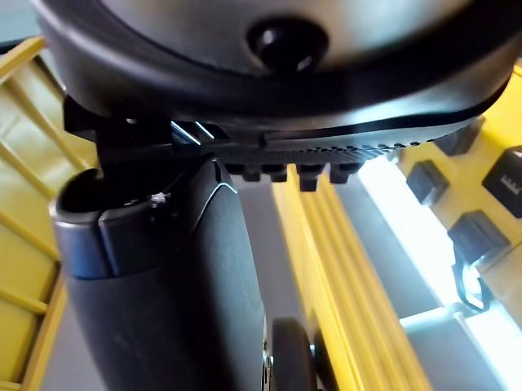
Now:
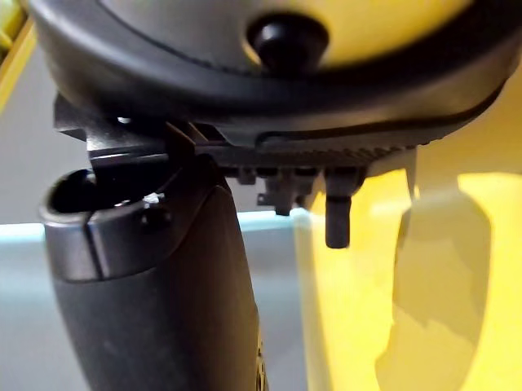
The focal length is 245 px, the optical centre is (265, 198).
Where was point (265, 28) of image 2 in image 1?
moved
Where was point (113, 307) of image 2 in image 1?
moved
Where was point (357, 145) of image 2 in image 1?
on the gripper
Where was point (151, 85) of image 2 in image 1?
on the gripper
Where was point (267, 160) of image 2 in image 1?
on the gripper
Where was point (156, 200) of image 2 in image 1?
moved
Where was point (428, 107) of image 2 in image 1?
on the gripper
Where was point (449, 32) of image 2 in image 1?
on the gripper
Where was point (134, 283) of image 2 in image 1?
on the gripper
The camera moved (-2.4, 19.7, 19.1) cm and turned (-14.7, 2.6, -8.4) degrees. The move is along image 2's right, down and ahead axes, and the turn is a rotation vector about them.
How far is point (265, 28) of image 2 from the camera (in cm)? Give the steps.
Same point in image 1: it moved, so can't triangulate
Estimated depth ≈ 4.3 cm
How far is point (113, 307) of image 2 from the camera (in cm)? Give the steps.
Same point in image 1: it moved, so can't triangulate
Estimated depth ≈ 4.8 cm
